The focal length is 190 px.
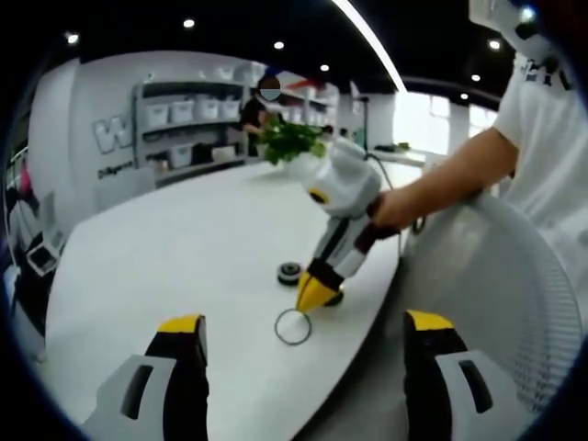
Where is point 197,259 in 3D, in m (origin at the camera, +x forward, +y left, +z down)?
(0.343, 0.203, 0.067)

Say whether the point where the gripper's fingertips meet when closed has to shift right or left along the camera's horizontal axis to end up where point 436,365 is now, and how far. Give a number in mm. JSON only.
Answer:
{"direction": "right", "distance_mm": 50}

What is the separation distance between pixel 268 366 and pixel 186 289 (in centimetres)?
18.6

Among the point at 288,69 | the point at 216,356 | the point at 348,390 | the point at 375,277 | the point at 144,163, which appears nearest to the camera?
the point at 348,390

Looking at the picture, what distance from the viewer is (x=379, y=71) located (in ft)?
11.308

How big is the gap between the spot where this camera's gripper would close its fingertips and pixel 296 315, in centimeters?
13.8

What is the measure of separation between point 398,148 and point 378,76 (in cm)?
237.8

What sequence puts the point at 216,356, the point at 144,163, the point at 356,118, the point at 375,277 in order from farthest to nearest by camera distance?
the point at 356,118
the point at 144,163
the point at 375,277
the point at 216,356

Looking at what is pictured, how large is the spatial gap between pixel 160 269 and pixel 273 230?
27.1 cm

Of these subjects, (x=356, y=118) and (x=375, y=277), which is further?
(x=356, y=118)

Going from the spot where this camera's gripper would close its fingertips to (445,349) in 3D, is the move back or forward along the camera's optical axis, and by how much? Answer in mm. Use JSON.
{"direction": "back", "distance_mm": 60}

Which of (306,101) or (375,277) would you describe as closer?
(375,277)

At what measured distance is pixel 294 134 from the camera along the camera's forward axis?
0.842 metres

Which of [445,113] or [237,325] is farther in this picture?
[445,113]

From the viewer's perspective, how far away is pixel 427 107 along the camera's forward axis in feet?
11.573

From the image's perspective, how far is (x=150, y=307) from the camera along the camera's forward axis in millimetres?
218

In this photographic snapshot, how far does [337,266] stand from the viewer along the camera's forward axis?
195 millimetres

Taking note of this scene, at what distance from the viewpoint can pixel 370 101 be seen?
4387mm

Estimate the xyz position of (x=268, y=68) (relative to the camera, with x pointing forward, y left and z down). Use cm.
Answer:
(279.4, 61.4, -299.9)

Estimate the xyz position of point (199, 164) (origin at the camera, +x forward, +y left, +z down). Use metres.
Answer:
(2.072, 1.233, -0.741)

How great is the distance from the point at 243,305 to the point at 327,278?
13.3 cm

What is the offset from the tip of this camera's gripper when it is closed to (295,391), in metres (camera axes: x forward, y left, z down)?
(0.027, 0.009, 0.108)

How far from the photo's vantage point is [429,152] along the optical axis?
392.1cm

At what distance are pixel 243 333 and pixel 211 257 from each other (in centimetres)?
18.9

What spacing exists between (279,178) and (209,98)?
2.347 metres

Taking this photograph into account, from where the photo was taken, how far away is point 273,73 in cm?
290.3

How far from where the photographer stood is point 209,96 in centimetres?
213.5
